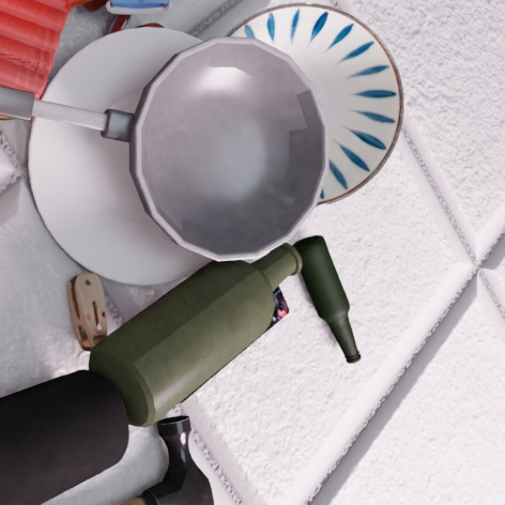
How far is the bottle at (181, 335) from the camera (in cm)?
77.4
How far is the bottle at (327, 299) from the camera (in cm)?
90.6
